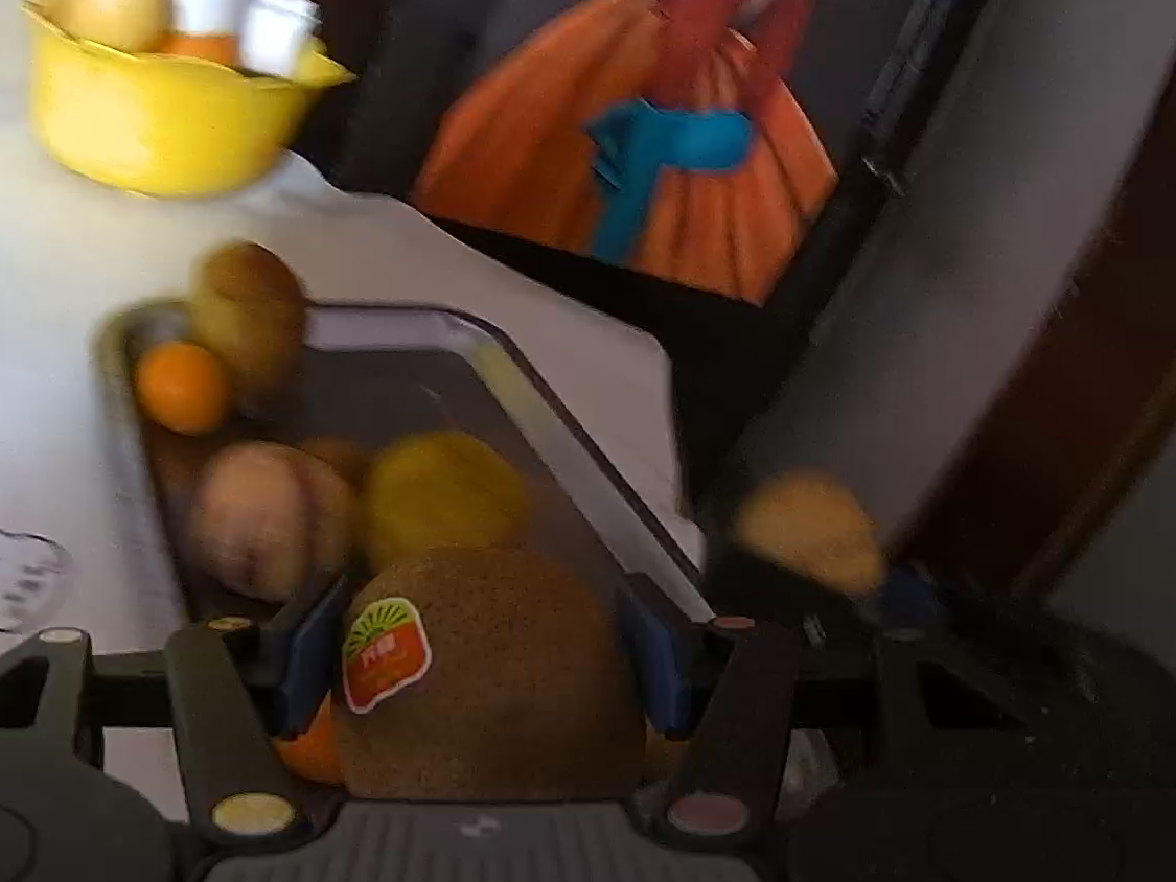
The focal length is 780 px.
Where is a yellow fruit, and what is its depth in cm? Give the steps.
Position in the image: (443, 493)
Opposite edges: (360, 509), (522, 478)
Size in the image = √((522 − 360)² + (509 − 478)²) = 165 px
True size ≈ 5.3 cm
Depth = focal length × true size / size in the image = 780 × 5.3 / 165 = 25.1 cm
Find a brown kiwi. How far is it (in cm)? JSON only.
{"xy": [490, 681], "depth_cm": 11.9}
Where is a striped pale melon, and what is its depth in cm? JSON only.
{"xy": [271, 519], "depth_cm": 21.5}
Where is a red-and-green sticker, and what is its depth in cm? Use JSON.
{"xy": [386, 652], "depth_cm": 12.5}
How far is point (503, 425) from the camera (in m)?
0.36
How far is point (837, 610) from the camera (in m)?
0.17
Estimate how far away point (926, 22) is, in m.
0.92
